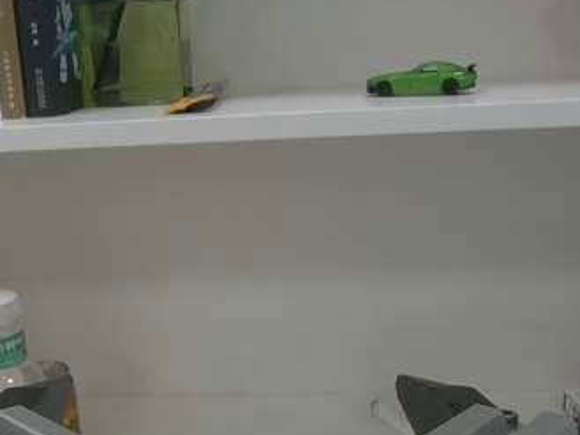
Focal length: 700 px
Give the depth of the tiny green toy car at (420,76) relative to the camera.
Estimated at 54.4 centimetres.
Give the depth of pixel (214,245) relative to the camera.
Estimated at 74.8 centimetres.
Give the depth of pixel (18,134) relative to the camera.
Estimated at 47.9 centimetres.
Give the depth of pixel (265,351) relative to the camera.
Estimated at 78.1 centimetres.
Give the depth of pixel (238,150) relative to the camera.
Estimated at 72.0 centimetres.
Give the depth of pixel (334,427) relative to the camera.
Estimated at 73.3 centimetres.
